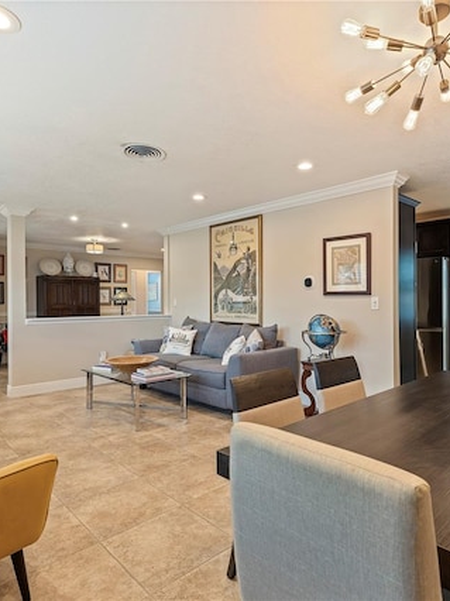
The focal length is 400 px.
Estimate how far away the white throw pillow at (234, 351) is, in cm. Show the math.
Edges: (246, 338), (220, 363)
True span ≈ 40.8 cm
Span in pixels = √((246 - 220)² + (363 - 338)²) = 36 px
Distance = focal length · true span / span in pixels = 400 · 40.8 / 36 = 453.3 cm
